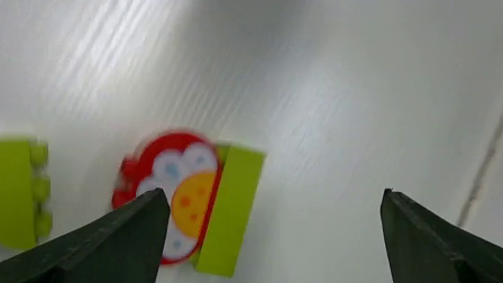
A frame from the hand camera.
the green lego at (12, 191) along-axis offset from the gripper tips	0.018 m.
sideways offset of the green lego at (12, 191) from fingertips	Left 0.105 m.
